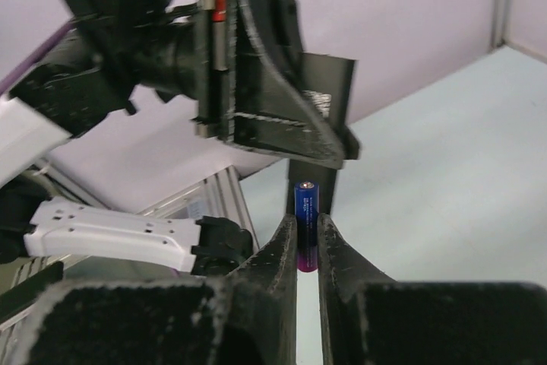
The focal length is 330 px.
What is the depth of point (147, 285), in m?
0.034
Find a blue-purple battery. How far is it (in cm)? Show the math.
Position in the image: (305, 190)
Edge pixels: (306, 182), (306, 271)
Size in pixels = 271 - 182 = 89 px
Real size ≈ 3.9 cm
Depth = focal length * real size / size in pixels = 330 * 3.9 / 89 = 14.5 cm
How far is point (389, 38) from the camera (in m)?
0.730
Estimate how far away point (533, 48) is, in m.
0.745
